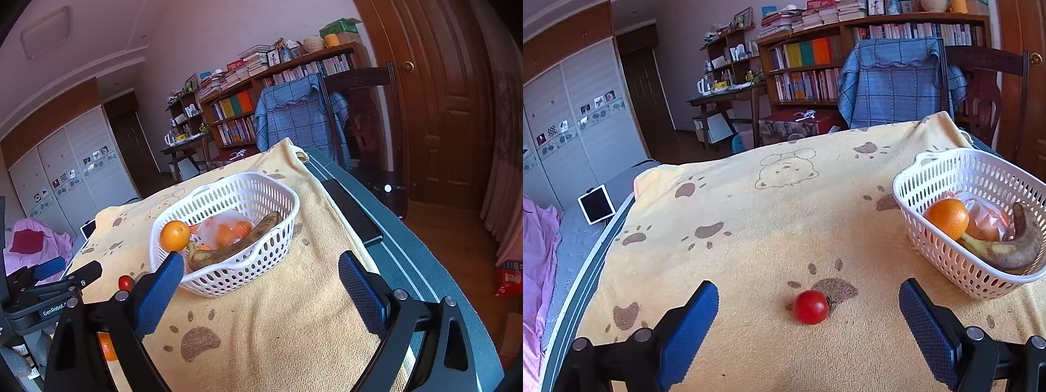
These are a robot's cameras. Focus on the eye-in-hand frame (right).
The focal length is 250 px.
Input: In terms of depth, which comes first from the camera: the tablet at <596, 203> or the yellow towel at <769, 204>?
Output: yellow towel
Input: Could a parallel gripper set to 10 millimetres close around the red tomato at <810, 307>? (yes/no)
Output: No.
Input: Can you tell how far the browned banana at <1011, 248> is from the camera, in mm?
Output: 156
